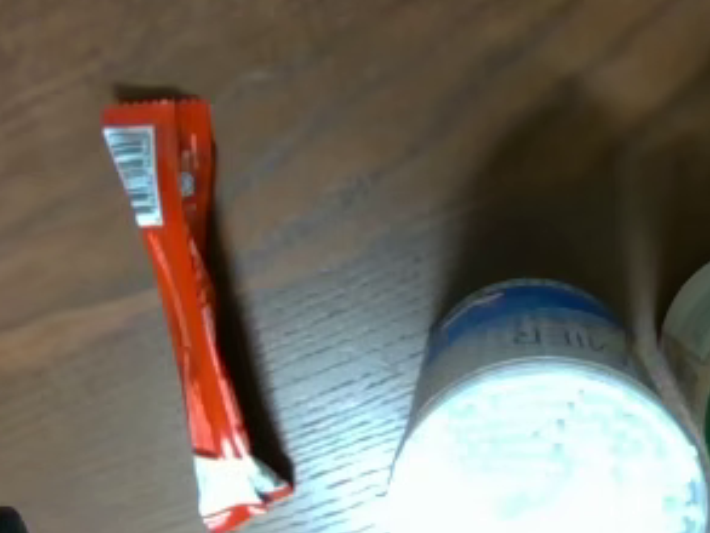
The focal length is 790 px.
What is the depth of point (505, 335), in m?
0.21
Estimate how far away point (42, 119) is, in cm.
26.2
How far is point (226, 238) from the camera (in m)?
0.27
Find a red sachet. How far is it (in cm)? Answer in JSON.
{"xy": [156, 129], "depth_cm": 24.8}
